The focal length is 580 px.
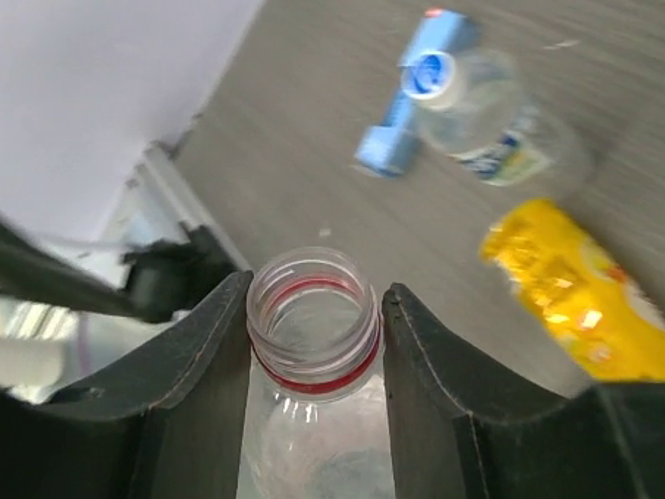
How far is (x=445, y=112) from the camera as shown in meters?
0.334

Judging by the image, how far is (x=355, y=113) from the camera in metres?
0.621

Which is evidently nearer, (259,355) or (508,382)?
(508,382)

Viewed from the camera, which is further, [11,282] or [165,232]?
[165,232]

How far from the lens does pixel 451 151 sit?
0.361 metres

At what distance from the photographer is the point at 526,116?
343mm

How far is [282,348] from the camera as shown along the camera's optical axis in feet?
0.399

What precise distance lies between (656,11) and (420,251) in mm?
272

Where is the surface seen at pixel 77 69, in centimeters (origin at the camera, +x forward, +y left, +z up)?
(75.8, 34.5, 24.3)

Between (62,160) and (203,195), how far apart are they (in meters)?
0.231

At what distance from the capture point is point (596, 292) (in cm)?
37.5

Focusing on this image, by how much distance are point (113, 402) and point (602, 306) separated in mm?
362

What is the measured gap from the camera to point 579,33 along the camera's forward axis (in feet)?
1.550

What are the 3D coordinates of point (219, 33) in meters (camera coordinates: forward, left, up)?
(0.837, 0.168, 0.322)

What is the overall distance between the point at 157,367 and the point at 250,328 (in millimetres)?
38

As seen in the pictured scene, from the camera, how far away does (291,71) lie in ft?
2.307

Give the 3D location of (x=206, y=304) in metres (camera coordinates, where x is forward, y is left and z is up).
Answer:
(0.120, 0.026, -0.011)

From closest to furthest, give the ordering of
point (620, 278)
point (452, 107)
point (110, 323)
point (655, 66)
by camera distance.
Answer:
1. point (452, 107)
2. point (620, 278)
3. point (655, 66)
4. point (110, 323)

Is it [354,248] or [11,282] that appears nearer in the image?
[11,282]

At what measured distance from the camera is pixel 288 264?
0.128m

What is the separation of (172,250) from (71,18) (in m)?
0.351

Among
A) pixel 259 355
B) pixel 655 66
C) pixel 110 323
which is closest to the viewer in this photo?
pixel 259 355

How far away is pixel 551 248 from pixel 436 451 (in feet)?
1.150
